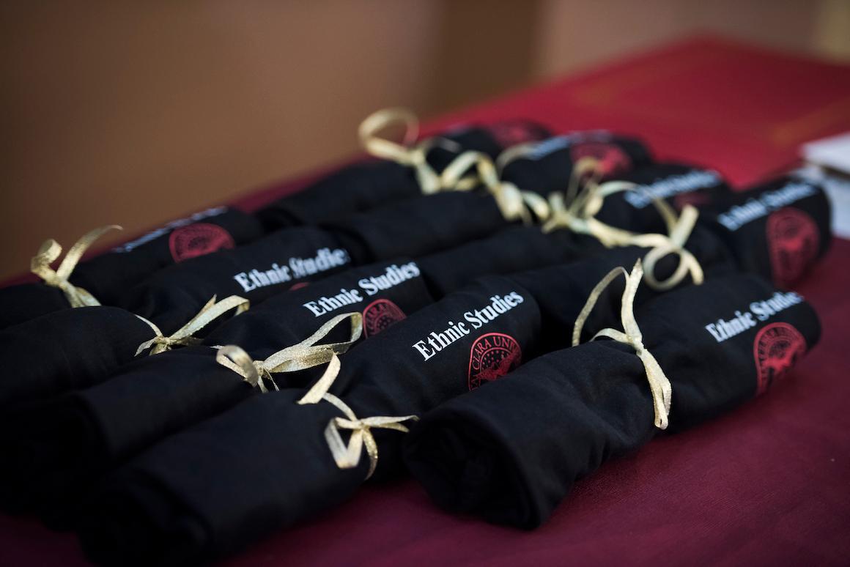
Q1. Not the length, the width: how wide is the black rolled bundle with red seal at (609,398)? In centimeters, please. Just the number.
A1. 7.3

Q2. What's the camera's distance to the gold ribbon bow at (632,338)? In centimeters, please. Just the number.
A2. 92.9

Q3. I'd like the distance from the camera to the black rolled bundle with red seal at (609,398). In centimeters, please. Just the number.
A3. 89.8

